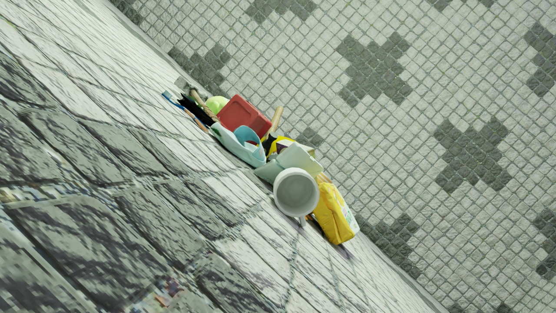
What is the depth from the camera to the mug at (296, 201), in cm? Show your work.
Opposite edges: (275, 178), (316, 206)
Physical span parallel to the image plane ≈ 10.4 cm
Span in pixels = sqrt((316 - 275)^2 + (206 - 178)^2) = 50 px
Focal length ≈ 400 px
Depth = focal length * physical span / span in pixels = 400 * 10.4 / 50 = 83.2 cm
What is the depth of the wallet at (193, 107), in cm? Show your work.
Opposite edges: (181, 93), (214, 122)
Physical span parallel to the image plane ≈ 11.3 cm
Span in pixels = sqrt((214 - 181)^2 + (122 - 93)^2) = 44 px
Depth = focal length * physical span / span in pixels = 400 * 11.3 / 44 = 102.7 cm
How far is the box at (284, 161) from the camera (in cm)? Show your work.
Opposite edges: (266, 181), (307, 152)
Physical span parallel to the image plane ≈ 13.2 cm
Span in pixels = sqrt((307 - 266)^2 + (181 - 152)^2) = 50 px
Depth = focal length * physical span / span in pixels = 400 * 13.2 / 50 = 105.6 cm
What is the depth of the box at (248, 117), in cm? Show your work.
Opposite edges: (225, 104), (262, 137)
Physical span parallel to the image plane ≈ 15.0 cm
Span in pixels = sqrt((262 - 225)^2 + (137 - 104)^2) = 50 px
Depth = focal length * physical span / span in pixels = 400 * 15.0 / 50 = 120.0 cm
